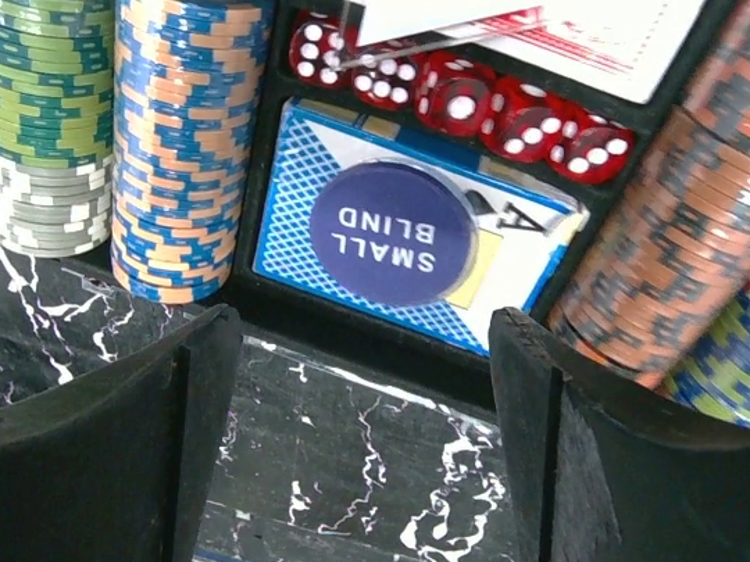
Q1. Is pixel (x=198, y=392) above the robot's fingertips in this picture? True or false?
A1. false

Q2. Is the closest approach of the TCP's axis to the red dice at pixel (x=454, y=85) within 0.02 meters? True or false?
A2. false

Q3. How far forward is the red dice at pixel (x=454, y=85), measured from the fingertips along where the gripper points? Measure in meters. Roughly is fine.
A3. 0.05 meters

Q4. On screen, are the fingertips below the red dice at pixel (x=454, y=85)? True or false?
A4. true

